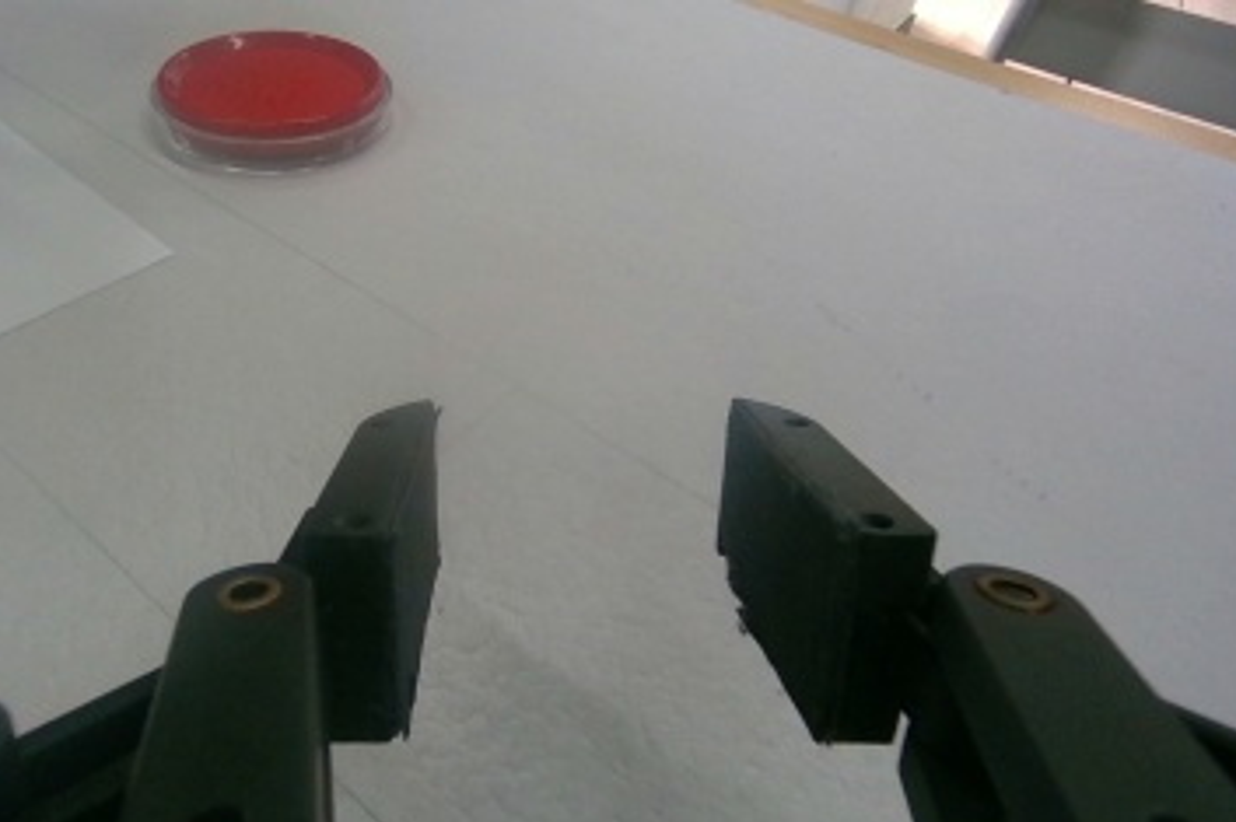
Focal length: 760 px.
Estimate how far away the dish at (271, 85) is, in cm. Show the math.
True size ≈ 7.4 cm
Edge pixels: (155, 99), (386, 99)
Apparent size = 386 - 155 = 231 px
Depth = focal length * true size / apparent size = 760 * 7.4 / 231 = 24.3 cm
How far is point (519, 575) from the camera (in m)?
0.15
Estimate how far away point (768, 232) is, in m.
0.25
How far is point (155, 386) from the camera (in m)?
0.18
